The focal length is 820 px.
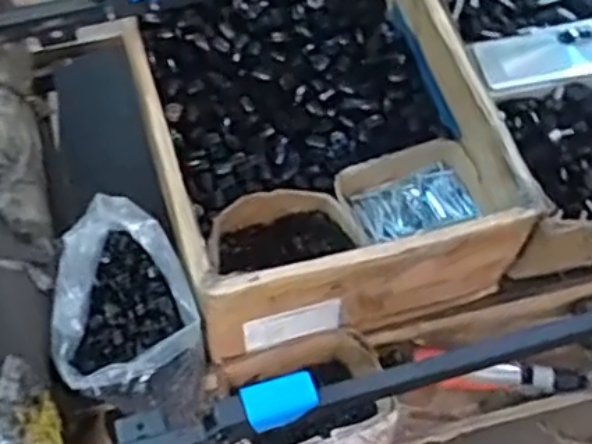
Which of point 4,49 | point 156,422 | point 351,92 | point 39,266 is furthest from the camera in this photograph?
point 351,92

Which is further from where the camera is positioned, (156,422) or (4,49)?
(4,49)

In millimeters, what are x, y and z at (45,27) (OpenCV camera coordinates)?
(-265, -206, 864)

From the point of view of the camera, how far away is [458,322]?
37.31 inches

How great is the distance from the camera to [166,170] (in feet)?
2.671

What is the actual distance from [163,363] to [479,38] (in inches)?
24.93

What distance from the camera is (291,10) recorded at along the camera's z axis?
1083mm

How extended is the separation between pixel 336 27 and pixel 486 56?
194mm

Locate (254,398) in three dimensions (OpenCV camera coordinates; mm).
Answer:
(-32, 134, 622)

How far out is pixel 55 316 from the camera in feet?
2.457

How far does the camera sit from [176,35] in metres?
1.055

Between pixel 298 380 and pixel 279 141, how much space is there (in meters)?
0.446

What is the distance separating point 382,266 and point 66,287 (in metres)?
0.298

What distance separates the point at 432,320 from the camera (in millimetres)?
946

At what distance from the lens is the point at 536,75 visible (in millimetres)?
1060

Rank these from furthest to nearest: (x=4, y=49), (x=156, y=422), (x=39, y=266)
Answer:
(x=4, y=49) → (x=39, y=266) → (x=156, y=422)

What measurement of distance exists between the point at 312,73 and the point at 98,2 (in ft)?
0.974

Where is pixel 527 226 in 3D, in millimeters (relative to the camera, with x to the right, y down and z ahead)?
(228, 4, 821)

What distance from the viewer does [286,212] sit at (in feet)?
3.090

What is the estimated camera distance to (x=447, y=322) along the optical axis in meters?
0.948

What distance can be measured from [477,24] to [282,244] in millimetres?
427
